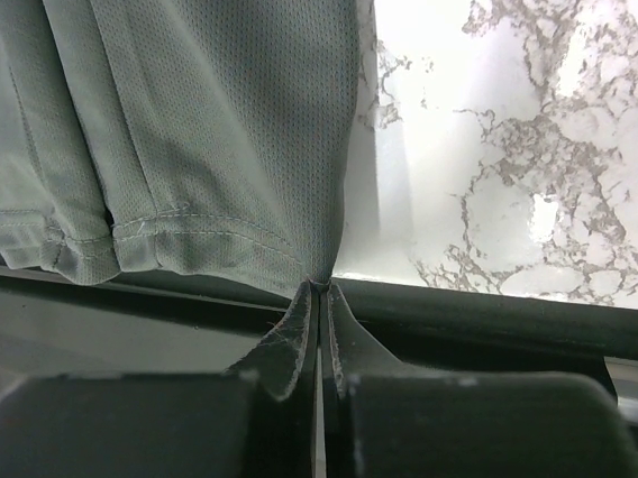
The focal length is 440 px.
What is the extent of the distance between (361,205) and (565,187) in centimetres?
6.0

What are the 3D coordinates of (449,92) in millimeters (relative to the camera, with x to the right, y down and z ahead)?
(36, -40, 118)

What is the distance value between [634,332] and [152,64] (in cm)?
17.3

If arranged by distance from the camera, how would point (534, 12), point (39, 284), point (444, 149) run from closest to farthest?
point (534, 12) → point (444, 149) → point (39, 284)

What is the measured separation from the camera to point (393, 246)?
14.9cm

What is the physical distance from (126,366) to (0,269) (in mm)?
92

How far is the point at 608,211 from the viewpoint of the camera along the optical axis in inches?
4.67

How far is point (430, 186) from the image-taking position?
133mm

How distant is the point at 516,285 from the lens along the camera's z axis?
0.14m

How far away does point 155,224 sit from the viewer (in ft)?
0.53

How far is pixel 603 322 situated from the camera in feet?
0.45

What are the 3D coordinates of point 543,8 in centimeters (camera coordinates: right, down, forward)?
(5.3, -5.4, 10.1)

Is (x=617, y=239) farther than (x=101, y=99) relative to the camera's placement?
No

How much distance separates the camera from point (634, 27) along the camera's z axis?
0.10 meters

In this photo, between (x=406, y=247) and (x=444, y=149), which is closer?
(x=444, y=149)

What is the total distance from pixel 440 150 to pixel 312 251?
0.05 meters

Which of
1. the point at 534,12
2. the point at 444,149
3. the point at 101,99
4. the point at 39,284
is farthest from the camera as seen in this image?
the point at 39,284

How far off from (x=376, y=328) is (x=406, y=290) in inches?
0.92

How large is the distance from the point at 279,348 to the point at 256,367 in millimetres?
11

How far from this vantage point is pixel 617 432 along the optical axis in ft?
0.10

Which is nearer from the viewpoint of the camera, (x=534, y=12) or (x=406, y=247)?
(x=534, y=12)

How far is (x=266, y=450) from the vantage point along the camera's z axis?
45 mm

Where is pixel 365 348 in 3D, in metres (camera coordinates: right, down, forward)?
(0.010, 0.022, 0.090)
